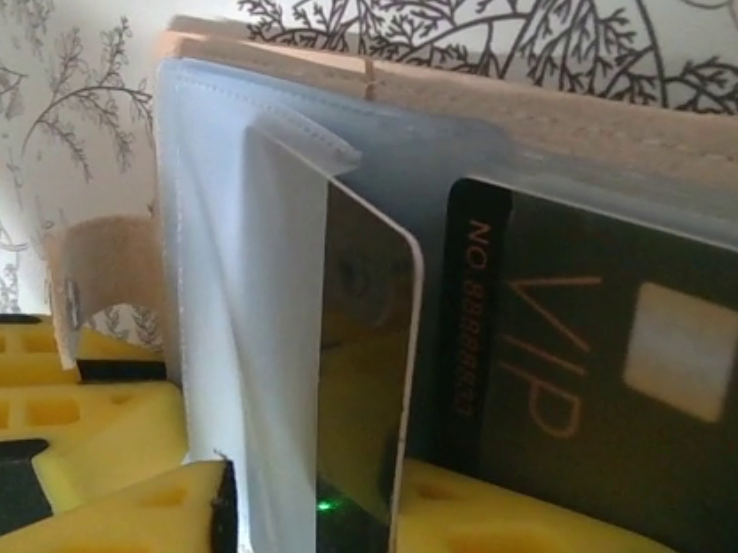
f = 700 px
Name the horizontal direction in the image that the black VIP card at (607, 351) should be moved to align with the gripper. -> Left
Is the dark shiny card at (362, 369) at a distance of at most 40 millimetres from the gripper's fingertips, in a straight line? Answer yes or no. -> Yes
